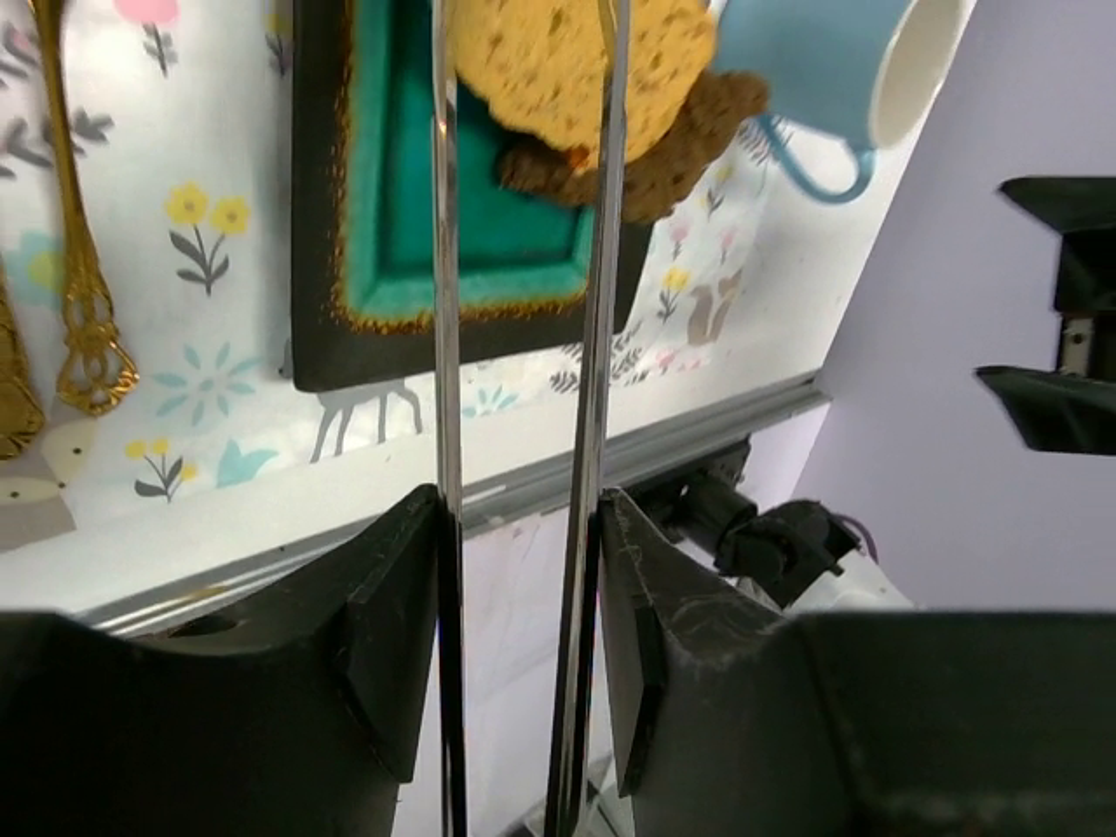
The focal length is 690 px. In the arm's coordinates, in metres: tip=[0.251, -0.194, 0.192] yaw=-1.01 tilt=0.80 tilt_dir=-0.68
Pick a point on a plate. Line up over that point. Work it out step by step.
Plate: at (361, 192)
Where the gripper would land: (200, 265)
Offset right in the picture ≈ 0.061 m
Offset up in the picture ≈ 0.015 m
Picture right, in the arm's axes = (cos(yaw), sin(yaw)) = (cos(-1.01), sin(-1.01)) = (0.532, -0.847)
Picture up, in the arm's axes = (-sin(yaw), cos(yaw)) = (0.847, 0.532)
Move = offset right · picture right + offset up · picture up = 0.061 · (0.532, -0.847) + 0.015 · (0.847, 0.532) = (0.045, -0.044) m
Goal = tip + move = (0.251, -0.194) + (0.045, -0.044) = (0.296, -0.238) m
Distance to move = √(0.045² + (-0.044)²) = 0.063 m
Lined up before the move (within 0.02 m)? 0.063 ≥ 0.02, so no
